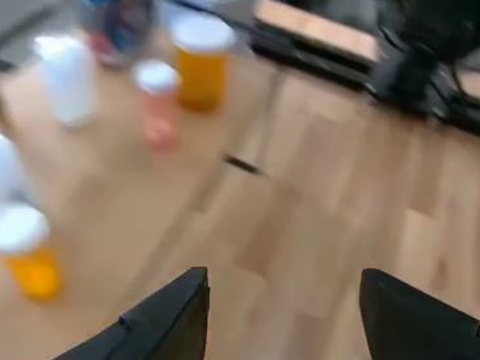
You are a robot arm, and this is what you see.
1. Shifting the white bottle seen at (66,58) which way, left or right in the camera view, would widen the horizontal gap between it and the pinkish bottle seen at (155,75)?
left
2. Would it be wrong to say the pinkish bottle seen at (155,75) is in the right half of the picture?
yes
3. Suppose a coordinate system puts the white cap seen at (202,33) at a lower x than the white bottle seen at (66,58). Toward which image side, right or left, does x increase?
left
